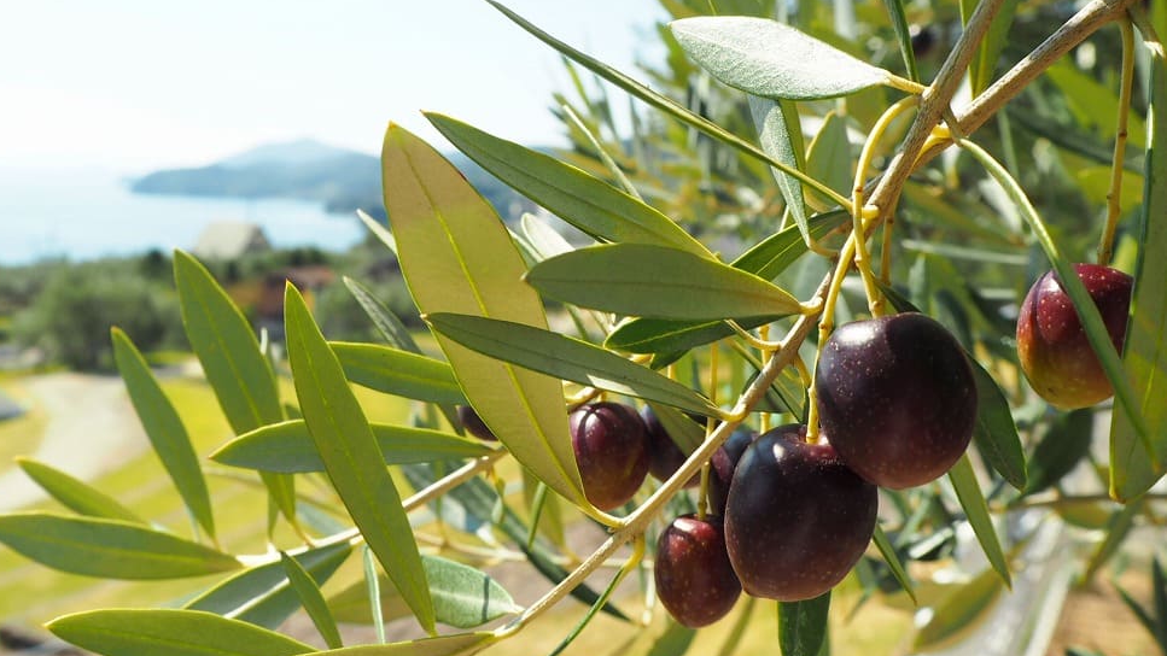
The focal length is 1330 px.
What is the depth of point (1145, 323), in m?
0.155
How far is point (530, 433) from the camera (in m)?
0.174
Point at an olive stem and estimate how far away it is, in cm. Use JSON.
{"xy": [1118, 142], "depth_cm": 17.6}
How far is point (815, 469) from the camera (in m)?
0.170
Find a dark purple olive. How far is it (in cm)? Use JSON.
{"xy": [795, 516], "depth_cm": 16.8}
